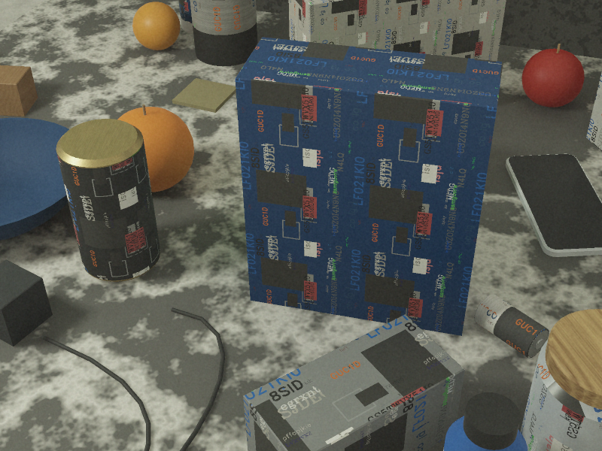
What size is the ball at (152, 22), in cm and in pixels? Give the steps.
Physical span ≈ 5.6 cm
Edges: (139, 9), (173, 43)
Span in pixels = √((173 − 139)² + (43 − 9)²) = 48 px
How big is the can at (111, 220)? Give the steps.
Physical span ≈ 13.3 cm
Edges: (96, 119), (121, 281)
Span in pixels = √((121 − 96)² + (281 − 119)²) = 164 px
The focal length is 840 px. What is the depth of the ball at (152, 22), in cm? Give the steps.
Depth = focal length × physical span ÷ span in pixels = 840 × 5.6 ÷ 48 = 98.0 cm
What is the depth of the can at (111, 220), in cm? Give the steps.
Depth = focal length × physical span ÷ span in pixels = 840 × 13.3 ÷ 164 = 68.1 cm
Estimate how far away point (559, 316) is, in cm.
65.6
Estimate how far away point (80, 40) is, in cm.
104.5
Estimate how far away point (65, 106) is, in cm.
91.9
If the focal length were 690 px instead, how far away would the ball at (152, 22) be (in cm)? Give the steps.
Depth = focal length × physical span ÷ span in pixels = 690 × 5.6 ÷ 48 = 80.5 cm
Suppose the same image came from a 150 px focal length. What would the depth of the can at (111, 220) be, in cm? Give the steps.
Depth = focal length × physical span ÷ span in pixels = 150 × 13.3 ÷ 164 = 12.2 cm
